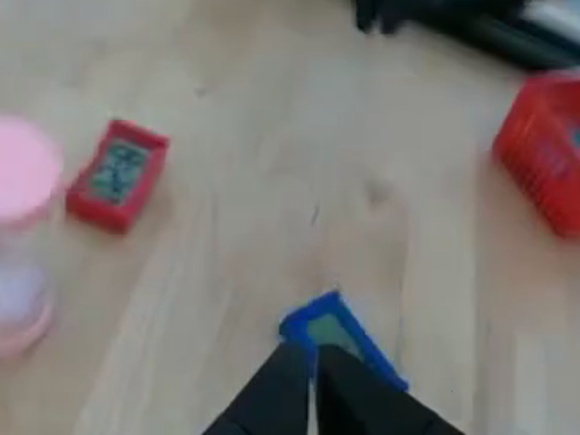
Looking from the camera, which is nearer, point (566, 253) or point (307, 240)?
point (307, 240)

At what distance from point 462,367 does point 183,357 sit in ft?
0.508

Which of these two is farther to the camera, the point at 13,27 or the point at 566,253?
the point at 566,253

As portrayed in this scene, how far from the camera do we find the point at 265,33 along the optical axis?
44.2 cm

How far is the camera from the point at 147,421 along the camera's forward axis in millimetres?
242

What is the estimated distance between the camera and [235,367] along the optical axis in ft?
0.890

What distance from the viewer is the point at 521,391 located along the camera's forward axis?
1.057 ft

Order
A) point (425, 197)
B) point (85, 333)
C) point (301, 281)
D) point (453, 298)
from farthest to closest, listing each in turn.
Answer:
point (425, 197) → point (453, 298) → point (301, 281) → point (85, 333)

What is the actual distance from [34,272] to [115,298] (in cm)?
4.2

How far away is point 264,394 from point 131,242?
0.227 metres

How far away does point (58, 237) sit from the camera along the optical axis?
0.281 meters

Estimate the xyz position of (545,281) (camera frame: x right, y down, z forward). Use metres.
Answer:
(0.165, 0.042, 0.383)

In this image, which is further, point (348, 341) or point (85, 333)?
point (348, 341)

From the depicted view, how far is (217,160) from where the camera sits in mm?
348

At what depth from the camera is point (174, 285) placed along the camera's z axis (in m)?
0.287

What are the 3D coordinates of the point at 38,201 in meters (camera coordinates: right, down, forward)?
(-0.078, -0.005, 0.176)

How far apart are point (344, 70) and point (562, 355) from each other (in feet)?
0.813

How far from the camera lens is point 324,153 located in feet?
1.262

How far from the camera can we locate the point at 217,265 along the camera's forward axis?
0.303 m

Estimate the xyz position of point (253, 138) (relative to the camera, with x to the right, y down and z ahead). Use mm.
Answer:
(-24, -49, 370)

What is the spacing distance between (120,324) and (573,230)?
0.308m

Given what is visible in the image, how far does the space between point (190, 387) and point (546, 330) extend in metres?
0.225

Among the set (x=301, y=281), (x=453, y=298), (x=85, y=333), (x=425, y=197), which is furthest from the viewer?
(x=425, y=197)
